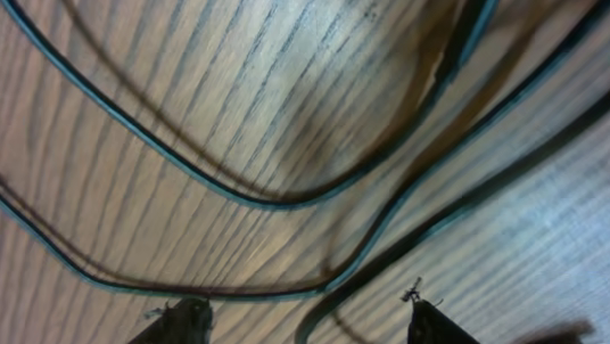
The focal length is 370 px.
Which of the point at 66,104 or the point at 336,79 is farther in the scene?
the point at 66,104

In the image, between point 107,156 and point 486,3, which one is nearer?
point 486,3

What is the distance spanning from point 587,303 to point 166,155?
18.0 cm

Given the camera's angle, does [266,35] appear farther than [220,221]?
No

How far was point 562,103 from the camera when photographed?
12.1 cm

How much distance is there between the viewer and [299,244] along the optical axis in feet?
0.536

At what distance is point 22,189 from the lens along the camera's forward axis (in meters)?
0.183

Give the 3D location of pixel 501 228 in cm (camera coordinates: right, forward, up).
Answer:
(7.7, 14.2, -2.2)

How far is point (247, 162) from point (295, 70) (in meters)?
0.042

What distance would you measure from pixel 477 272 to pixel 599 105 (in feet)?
0.249

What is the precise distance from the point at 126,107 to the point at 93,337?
5.96 inches

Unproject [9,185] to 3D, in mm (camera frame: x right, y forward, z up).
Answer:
(-146, 184, -7)

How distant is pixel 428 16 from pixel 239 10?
0.209 ft

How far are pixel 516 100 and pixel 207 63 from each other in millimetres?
110

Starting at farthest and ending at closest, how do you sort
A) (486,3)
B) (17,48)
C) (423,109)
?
(17,48) → (423,109) → (486,3)

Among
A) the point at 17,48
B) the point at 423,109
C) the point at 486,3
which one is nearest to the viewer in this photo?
the point at 486,3

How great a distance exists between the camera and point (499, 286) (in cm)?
15.2

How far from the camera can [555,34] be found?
4.48 inches

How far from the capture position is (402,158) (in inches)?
5.46

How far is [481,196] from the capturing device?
0.138 metres

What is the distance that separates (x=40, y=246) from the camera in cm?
19.7

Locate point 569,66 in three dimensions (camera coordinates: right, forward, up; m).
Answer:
(0.085, 0.116, 0.034)

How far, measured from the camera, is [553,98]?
0.121 meters
